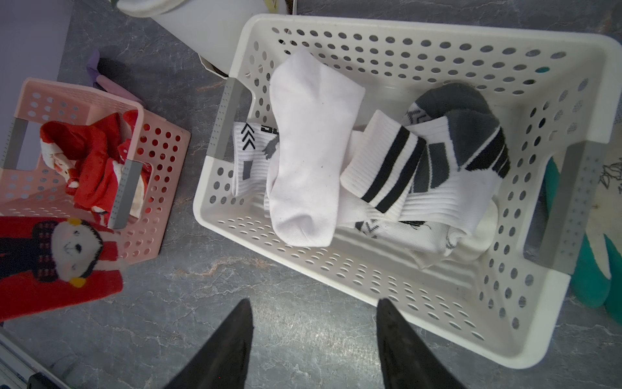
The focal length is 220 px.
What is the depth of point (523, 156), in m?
0.190
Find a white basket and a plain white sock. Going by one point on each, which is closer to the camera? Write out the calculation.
White basket: at (547, 78), depth ~ 17.3 cm
Plain white sock: at (316, 98), depth ~ 20.5 cm
Comparison: 17.3 < 20.5
Answer: white basket
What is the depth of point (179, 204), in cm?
33.3
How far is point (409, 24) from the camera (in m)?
0.174
